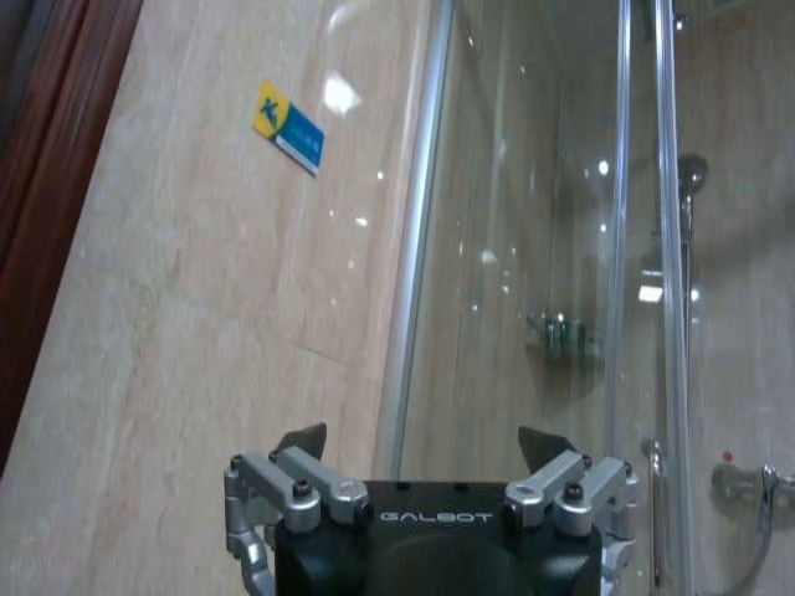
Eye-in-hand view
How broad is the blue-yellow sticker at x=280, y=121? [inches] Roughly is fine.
2 in
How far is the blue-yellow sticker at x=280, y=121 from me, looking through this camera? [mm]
592 mm
